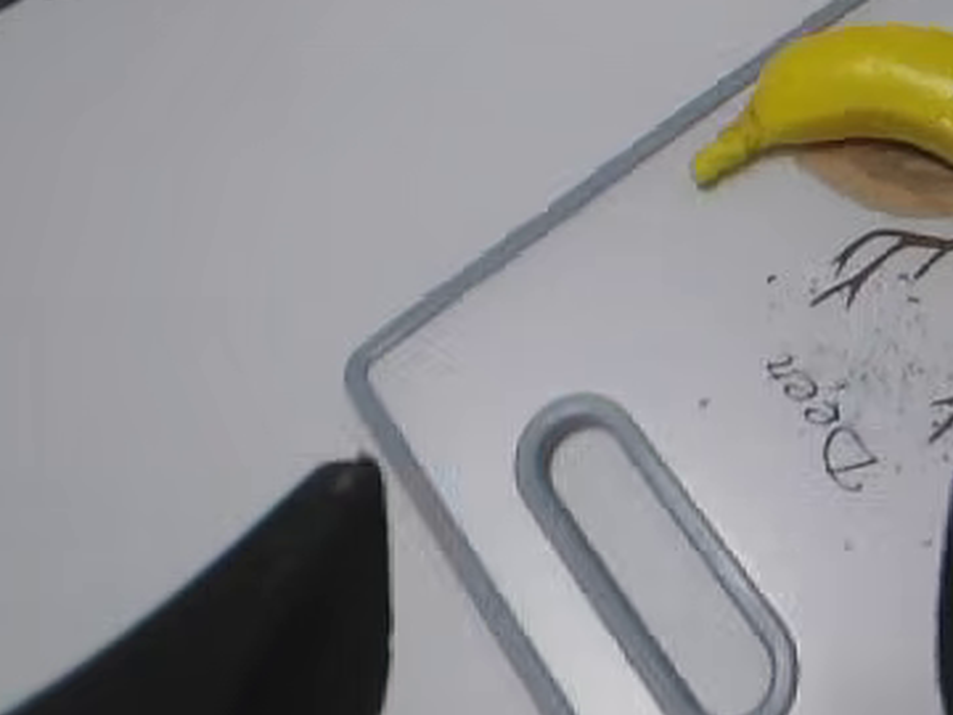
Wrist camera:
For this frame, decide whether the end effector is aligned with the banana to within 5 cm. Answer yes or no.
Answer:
no
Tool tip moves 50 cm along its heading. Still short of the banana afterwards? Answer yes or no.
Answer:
no
